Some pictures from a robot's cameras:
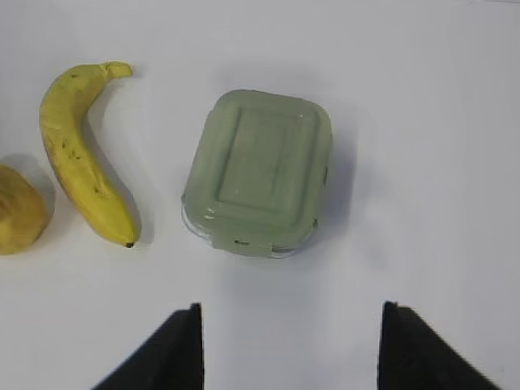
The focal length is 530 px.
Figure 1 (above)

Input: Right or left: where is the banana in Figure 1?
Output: Left
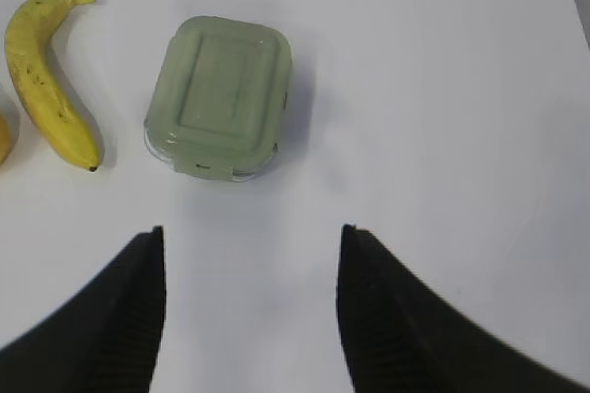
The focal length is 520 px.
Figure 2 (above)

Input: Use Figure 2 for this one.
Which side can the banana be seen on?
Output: Left
